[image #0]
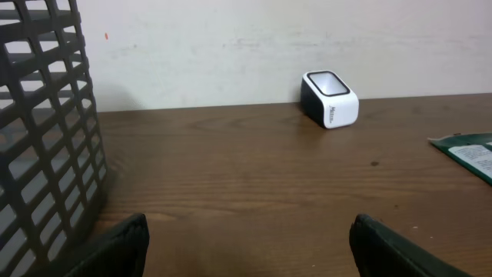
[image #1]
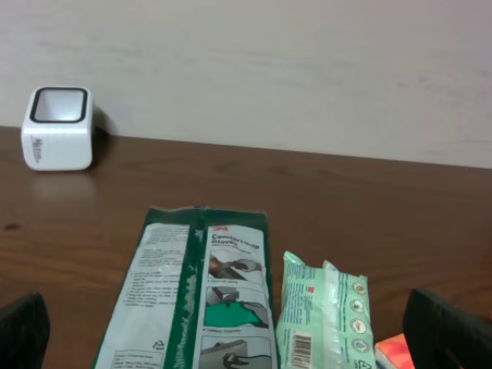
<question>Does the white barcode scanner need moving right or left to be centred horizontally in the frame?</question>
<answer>Right.</answer>
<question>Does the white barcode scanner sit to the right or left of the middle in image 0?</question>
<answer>Right.</answer>
